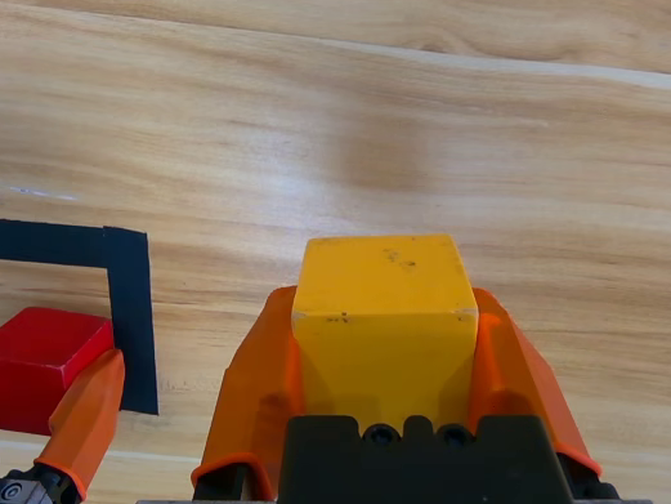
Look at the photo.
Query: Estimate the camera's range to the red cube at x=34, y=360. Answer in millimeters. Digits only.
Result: 211
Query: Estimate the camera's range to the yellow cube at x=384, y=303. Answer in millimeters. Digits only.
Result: 112
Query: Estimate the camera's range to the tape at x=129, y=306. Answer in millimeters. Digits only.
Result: 246
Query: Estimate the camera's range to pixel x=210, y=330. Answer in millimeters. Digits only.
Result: 249
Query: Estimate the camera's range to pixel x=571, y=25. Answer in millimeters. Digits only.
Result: 191
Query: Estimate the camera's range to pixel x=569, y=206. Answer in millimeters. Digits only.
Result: 216
